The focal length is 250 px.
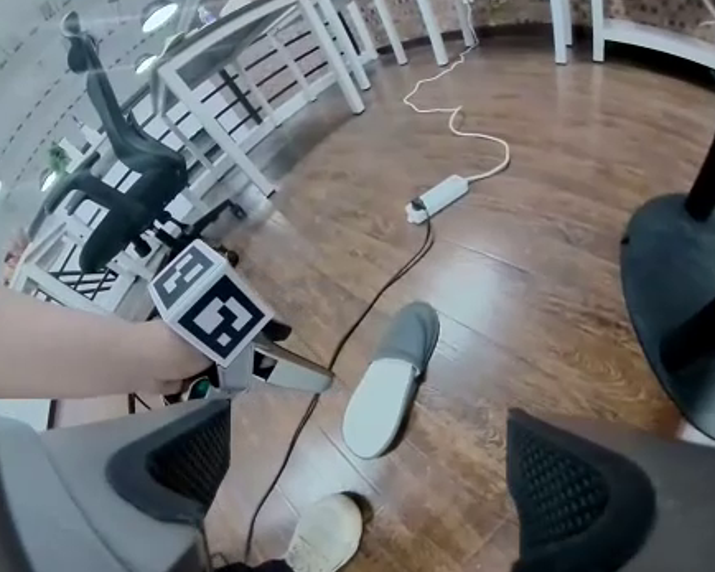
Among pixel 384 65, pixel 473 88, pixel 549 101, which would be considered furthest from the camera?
pixel 384 65

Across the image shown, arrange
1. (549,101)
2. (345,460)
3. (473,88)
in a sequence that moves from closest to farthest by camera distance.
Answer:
(345,460) < (549,101) < (473,88)

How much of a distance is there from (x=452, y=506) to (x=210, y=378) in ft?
1.52

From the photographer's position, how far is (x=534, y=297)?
18.67 inches

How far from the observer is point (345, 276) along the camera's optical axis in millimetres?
760

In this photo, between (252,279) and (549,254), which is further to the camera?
(252,279)

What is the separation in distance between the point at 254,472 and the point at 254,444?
0.251 ft

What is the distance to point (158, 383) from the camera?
19.8 centimetres

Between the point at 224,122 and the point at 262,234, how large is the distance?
1.79 metres

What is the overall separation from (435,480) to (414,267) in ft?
1.65

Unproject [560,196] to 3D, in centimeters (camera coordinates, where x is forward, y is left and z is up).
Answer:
(55.5, -57.4, 25.6)

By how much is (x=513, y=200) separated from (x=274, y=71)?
2.70 meters

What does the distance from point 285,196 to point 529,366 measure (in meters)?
1.24

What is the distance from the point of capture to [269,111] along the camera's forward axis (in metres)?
2.09

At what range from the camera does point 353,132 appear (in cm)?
130.2

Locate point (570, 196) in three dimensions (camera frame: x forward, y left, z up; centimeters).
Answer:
(54.0, -59.9, 25.4)

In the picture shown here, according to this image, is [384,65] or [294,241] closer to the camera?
[294,241]

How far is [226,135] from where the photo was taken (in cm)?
104.1

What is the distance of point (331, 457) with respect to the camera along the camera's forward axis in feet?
1.63

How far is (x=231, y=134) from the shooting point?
6.818 ft

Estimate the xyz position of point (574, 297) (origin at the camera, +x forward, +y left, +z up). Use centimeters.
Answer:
(43.0, -47.0, -2.5)

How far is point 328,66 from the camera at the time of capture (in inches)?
90.25
